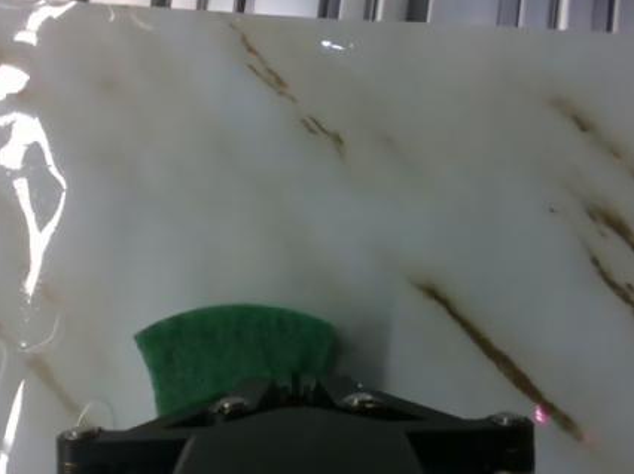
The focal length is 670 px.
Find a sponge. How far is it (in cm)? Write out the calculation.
Pixel: (216, 346)
Edge pixels: (150, 369), (328, 324)
Apparent span = sqrt((328 - 150)**2 + (369 - 324)**2) = 184 px
Actual span ~ 7.2 cm
Distance = focal length * actual span / apparent span = 670 * 7.2 / 184 = 26.2 cm
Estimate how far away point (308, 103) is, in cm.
30.3
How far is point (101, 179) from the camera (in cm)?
31.1
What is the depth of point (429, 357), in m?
0.286
